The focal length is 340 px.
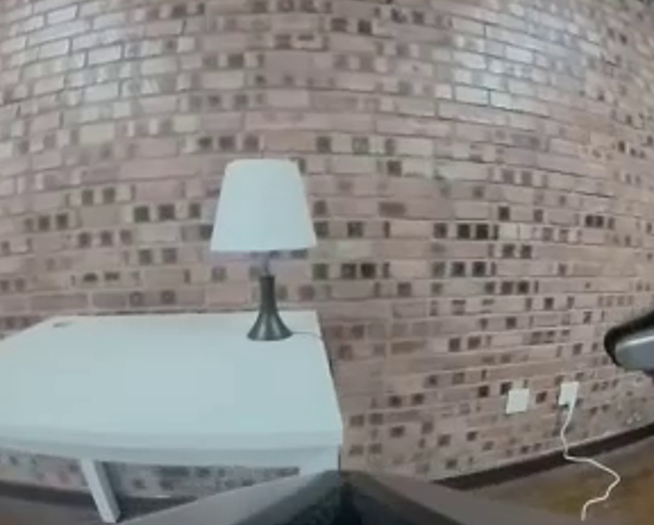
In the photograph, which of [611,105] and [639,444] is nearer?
[611,105]

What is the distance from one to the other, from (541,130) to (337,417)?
1.137m

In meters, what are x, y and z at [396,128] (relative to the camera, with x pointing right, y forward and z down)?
(0.197, 0.962, -0.391)

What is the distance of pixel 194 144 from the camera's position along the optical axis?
90.5 cm

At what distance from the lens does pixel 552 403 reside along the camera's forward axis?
1.111m

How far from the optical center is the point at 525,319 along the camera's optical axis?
106.3cm

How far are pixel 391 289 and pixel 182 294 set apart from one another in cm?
60.5

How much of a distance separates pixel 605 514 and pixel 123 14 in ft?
7.559

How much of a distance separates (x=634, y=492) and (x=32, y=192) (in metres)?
2.389

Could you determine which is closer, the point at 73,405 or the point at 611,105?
the point at 73,405

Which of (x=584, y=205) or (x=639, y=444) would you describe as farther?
(x=639, y=444)

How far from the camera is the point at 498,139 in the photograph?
39.33 inches

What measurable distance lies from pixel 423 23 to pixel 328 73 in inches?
13.92

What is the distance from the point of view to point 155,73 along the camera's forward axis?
0.873 meters

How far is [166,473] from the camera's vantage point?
3.208ft

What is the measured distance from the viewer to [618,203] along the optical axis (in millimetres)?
1074

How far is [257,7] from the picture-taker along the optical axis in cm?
88.7

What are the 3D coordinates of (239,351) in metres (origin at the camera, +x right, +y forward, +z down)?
(-0.170, 0.638, 0.169)

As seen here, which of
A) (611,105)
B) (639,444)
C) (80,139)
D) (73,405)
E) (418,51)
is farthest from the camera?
(639,444)

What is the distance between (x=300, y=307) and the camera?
3.199 feet

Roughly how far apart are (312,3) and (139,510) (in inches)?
69.32

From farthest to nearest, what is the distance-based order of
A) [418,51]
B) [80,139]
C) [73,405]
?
[418,51] > [80,139] > [73,405]

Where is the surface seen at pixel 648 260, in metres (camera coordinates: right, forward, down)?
(1.339, 1.115, -0.046)
